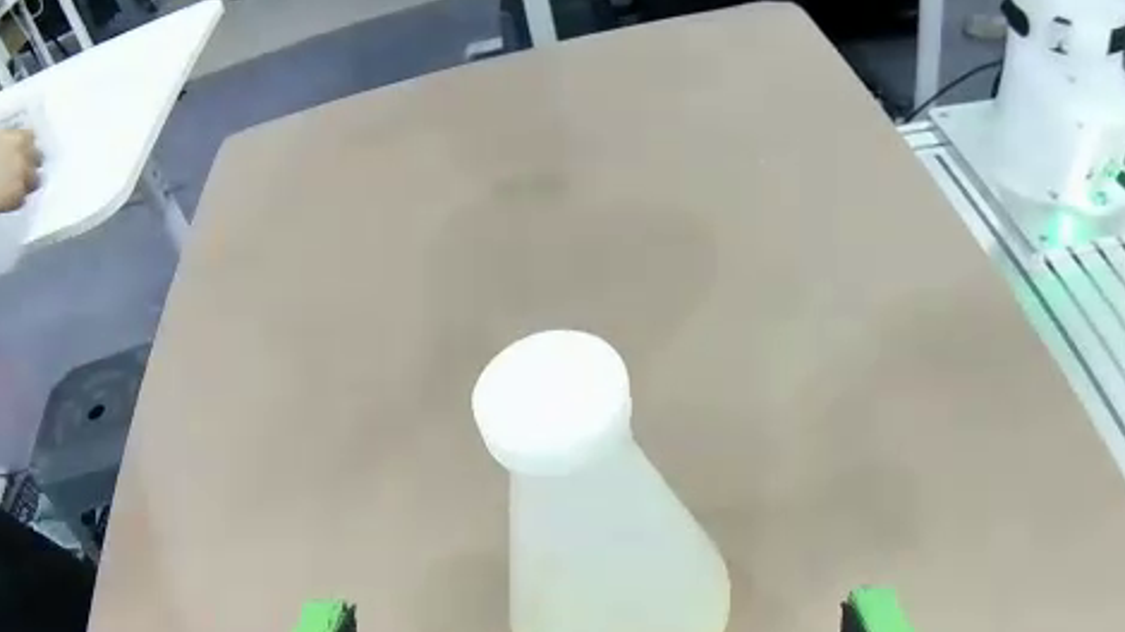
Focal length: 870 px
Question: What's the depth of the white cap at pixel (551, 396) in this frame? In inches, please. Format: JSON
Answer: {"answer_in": 11}

